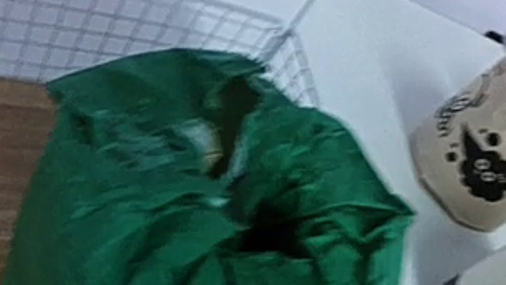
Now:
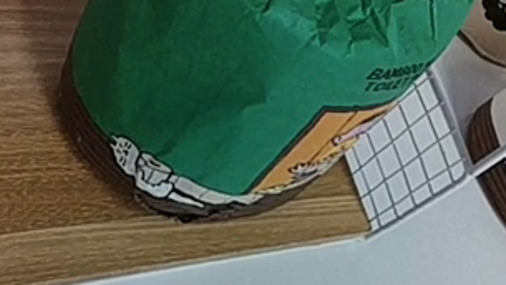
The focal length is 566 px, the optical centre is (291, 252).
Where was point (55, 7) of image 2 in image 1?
out of view
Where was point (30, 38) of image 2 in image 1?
out of view
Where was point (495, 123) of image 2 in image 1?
out of view
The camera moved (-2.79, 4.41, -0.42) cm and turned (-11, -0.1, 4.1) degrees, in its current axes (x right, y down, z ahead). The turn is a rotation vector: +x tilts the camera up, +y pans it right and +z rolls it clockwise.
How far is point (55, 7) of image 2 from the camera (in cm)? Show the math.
Same point in image 1: out of view, so can't triangulate
Estimated depth ≈ 22.7 cm
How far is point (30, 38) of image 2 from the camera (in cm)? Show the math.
Same point in image 1: out of view, so can't triangulate
Estimated depth ≈ 21.5 cm
